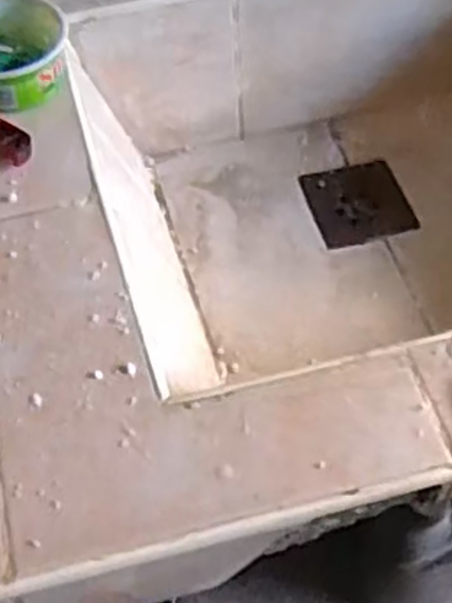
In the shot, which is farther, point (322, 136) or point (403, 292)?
point (322, 136)

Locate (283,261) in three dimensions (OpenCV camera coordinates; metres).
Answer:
(0.061, -0.043, 0.915)

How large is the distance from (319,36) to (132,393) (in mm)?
558

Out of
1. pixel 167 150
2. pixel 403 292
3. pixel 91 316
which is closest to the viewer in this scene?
pixel 91 316

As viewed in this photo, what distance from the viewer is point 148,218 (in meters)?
0.860

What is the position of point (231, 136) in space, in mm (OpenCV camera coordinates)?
(5, -195, 1011)

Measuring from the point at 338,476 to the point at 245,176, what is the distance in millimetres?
489

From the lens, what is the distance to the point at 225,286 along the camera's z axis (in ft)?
2.921

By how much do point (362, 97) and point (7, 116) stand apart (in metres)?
0.471

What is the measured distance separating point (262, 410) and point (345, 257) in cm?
36.3

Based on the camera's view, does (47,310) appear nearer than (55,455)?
No

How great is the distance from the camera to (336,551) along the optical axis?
1254 millimetres

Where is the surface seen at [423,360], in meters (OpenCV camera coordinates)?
(0.143, 0.043, 0.620)

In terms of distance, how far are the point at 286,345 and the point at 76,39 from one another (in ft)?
1.273

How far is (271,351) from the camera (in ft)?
2.758

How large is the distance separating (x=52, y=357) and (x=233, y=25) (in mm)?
483

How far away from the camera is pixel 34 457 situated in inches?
22.60

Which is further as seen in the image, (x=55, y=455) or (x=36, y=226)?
(x=36, y=226)

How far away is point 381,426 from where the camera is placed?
586 mm

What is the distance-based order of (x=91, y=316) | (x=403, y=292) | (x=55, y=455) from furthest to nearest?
(x=403, y=292)
(x=91, y=316)
(x=55, y=455)

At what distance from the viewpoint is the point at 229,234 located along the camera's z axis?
93.2 centimetres

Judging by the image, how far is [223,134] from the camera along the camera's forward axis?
101.0 cm

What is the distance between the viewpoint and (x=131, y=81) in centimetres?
94.0
